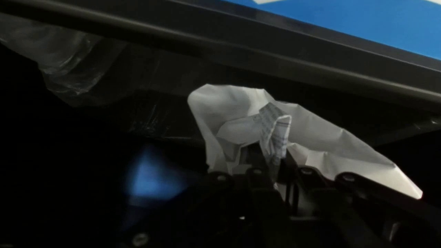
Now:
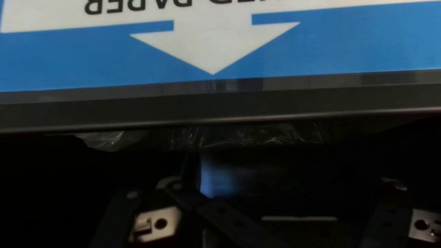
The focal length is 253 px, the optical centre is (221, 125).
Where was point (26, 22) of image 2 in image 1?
out of view
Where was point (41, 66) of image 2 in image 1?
out of view
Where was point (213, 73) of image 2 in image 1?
[258, 3]
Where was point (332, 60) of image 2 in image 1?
[375, 29]
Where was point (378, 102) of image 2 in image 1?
[409, 78]
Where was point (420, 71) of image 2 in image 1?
out of view
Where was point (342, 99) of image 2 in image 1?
[378, 67]
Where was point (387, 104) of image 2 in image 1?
[416, 83]
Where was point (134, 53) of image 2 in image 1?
out of view
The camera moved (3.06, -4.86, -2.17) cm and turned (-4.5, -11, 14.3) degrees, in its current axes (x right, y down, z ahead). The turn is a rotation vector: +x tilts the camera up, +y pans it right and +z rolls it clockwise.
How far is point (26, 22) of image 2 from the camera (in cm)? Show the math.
Match in image 1: out of view, so can't triangulate
Estimated depth: about 15.6 cm
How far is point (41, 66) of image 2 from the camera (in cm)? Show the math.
Match in image 1: out of view, so can't triangulate
Estimated depth: about 15.0 cm
